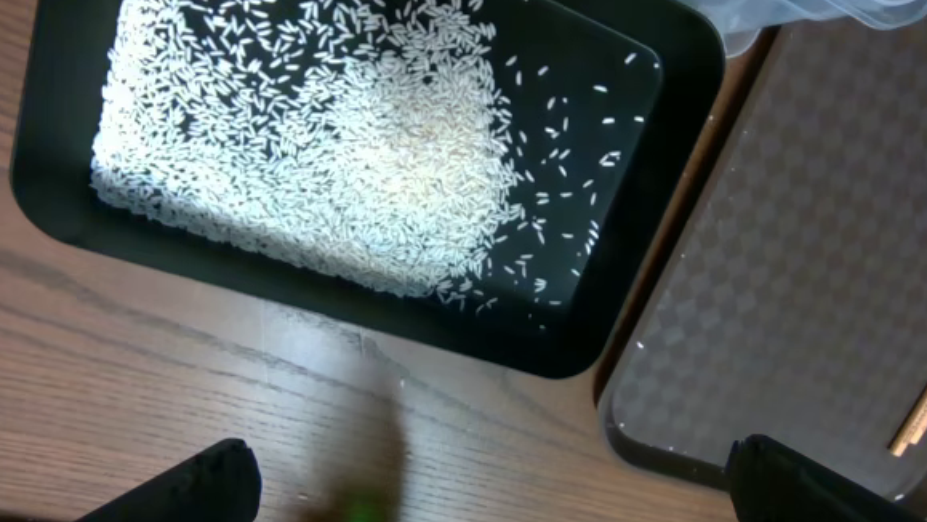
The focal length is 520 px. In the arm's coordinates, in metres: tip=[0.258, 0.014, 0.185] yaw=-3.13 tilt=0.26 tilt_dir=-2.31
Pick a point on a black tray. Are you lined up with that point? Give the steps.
Black tray: at (631, 21)
Going straight down, the gripper lands at: (424, 250)
Error right in the picture ≈ 0.103 m
Error up in the picture ≈ 0.115 m
Picture right, in the arm's axes = (cos(yaw), sin(yaw)) = (cos(-3.13), sin(-3.13)) = (-1.000, -0.012)
Picture up, in the arm's axes = (-sin(yaw), cos(yaw)) = (0.012, -1.000)
Move = error right × picture right + error up × picture up = 0.103 × (-1.000, -0.012) + 0.115 × (0.012, -1.000) = (-0.102, -0.116) m
Goal = tip + move = (0.258, 0.014) + (-0.102, -0.116) = (0.156, -0.102) m
Distance to move = √((-0.102)² + (-0.116)²) = 0.154 m
Lined up (within 0.02 m)? 0.154 ≥ 0.02, so no
